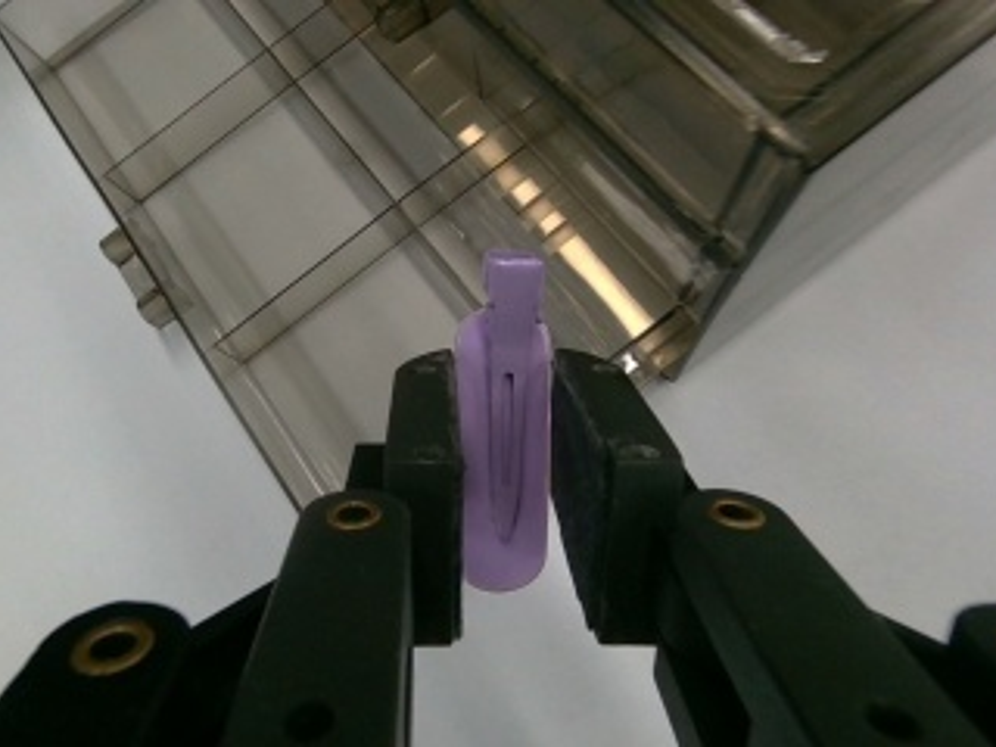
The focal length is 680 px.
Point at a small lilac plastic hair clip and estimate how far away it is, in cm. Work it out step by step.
Location: (502, 452)
Edge pixels: (504, 250), (504, 589)
Apparent size = 589 − 250 = 339 px
Actual size ≈ 4.9 cm
Depth = focal length × actual size ÷ apparent size = 680 × 4.9 ÷ 339 = 9.8 cm
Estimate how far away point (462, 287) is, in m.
0.20
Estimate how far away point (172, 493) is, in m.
0.19
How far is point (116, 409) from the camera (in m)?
0.20
